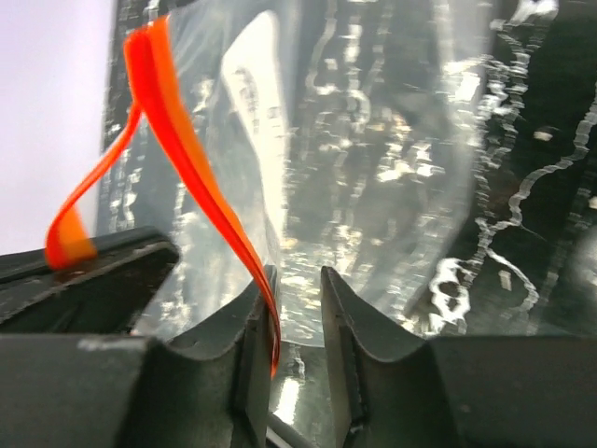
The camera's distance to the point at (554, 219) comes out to 8.3 inches.
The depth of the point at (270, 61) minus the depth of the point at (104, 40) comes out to -7.9 inches.
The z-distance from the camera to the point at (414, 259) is 10.4 inches.
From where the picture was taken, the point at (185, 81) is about 16.6 inches away.
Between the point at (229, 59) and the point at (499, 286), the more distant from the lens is the point at (229, 59).
